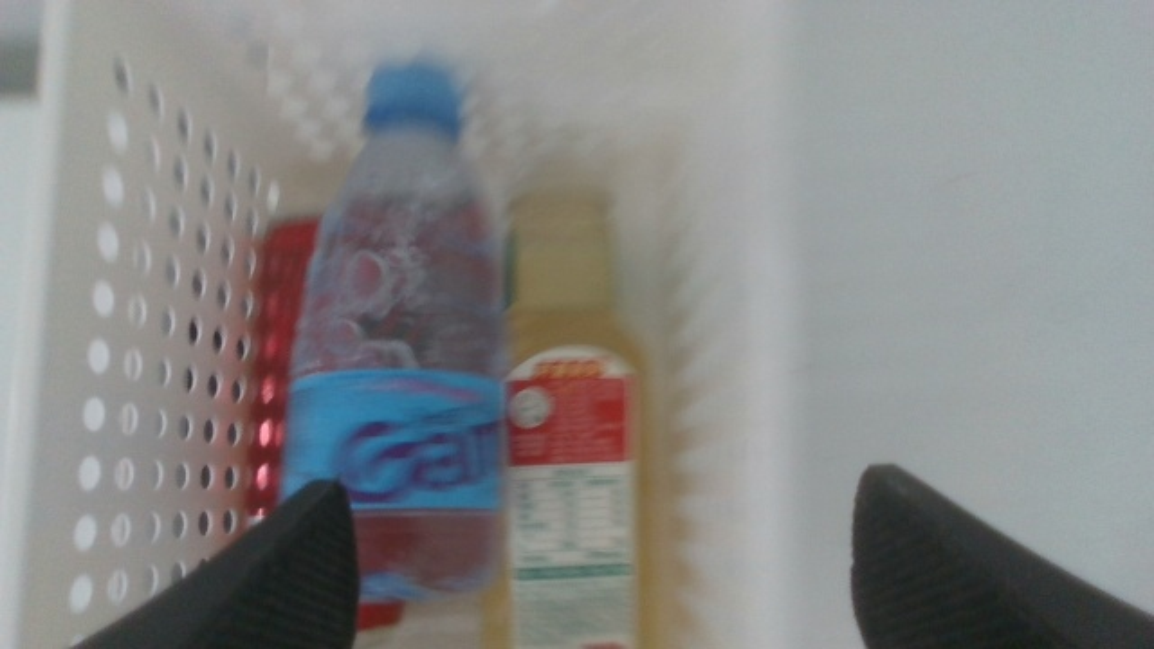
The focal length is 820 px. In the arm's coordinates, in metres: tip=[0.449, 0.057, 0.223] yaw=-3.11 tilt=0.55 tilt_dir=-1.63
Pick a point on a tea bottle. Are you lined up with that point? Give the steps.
Tea bottle: pixel (576, 449)
Going straight down, the gripper lands at: (573, 506)
Error right in the image: about 0.001 m
Error up in the image: about 0.018 m
Image right, in the arm's axes = (cos(yaw), sin(yaw)) = (cos(-3.11), sin(-3.11)) = (-1.000, -0.032)
Image up, in the arm's axes = (-sin(yaw), cos(yaw)) = (0.032, -1.000)
Move = error right * image right + error up * image up = 0.001 * (-1.000, -0.032) + 0.018 * (0.032, -1.000) = (0.000, -0.018) m
Goal = tip + move = (0.449, 0.057) + (0.000, -0.018) = (0.449, 0.039) m
Distance to move = sqrt(0.000^2 + (-0.018)^2) = 0.018 m
Lined up (within 0.02 m)? 0.018 < 0.02, so yes
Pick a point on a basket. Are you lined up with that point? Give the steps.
Basket: pixel (109, 361)
Going straight down, the gripper lands at: (573, 506)
Error right in the image: about -0.125 m
Error up in the image: about 0.044 m
Image right, in the arm's axes = (cos(yaw), sin(yaw)) = (cos(-3.11), sin(-3.11)) = (-1.000, -0.032)
Image up, in the arm's axes = (-sin(yaw), cos(yaw)) = (0.032, -1.000)
Move = error right * image right + error up * image up = -0.125 * (-1.000, -0.032) + 0.044 * (0.032, -1.000) = (0.126, -0.040) m
Goal = tip + move = (0.449, 0.057) + (0.126, -0.040) = (0.575, 0.017) m
Distance to move = sqrt(0.126^2 + (-0.040)^2) = 0.132 m
Lined up (within 0.02 m)? 0.132 >= 0.02, so no
